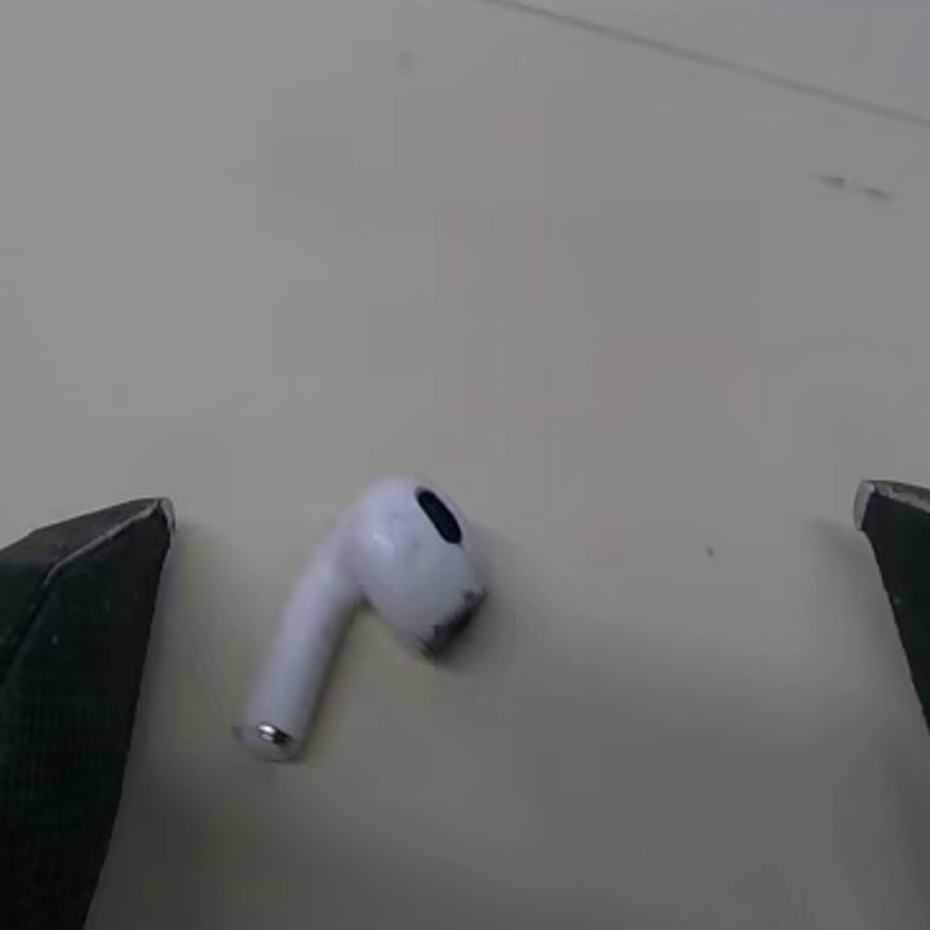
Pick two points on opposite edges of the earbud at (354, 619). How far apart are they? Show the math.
True span ≈ 3.0 cm
Edge pixels: (238, 736), (459, 515)
Span in pixels = √((459 − 238)² + (736 − 515)²) = 313 px
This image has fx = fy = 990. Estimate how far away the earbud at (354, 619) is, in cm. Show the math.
Distance = focal length × true span / span in pixels = 990 × 3.0 / 313 = 9.5 cm
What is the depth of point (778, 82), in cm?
16.2
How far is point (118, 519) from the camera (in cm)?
8.4
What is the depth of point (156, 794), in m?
0.091
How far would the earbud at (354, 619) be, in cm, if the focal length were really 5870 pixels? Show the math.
Distance = focal length × true span / span in pixels = 5870 × 3.0 / 313 = 56.3 cm
